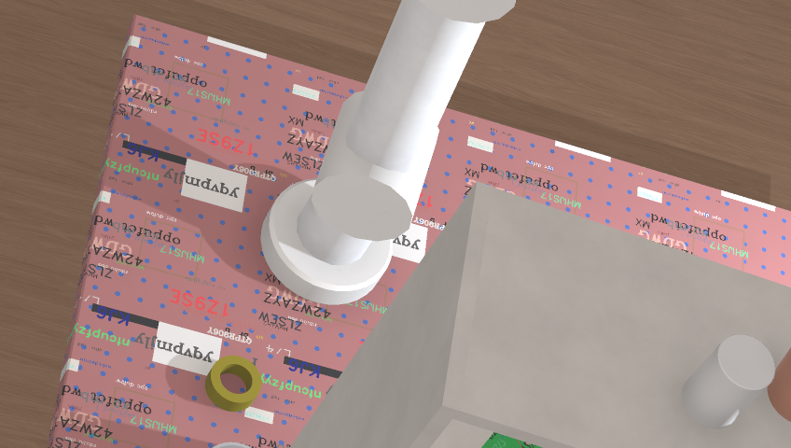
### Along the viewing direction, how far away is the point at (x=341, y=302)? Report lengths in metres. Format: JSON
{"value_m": 2.81}

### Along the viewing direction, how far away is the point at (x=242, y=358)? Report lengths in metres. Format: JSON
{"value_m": 2.72}

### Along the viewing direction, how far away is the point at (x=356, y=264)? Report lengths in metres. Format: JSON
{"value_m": 2.81}

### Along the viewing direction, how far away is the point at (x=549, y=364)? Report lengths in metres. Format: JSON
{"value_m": 2.24}

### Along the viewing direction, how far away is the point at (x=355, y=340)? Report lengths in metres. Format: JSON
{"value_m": 2.80}

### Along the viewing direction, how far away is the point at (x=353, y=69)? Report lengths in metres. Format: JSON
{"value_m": 4.12}

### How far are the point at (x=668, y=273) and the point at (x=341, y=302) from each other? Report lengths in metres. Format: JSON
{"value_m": 0.56}

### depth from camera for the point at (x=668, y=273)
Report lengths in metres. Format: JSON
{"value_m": 2.32}

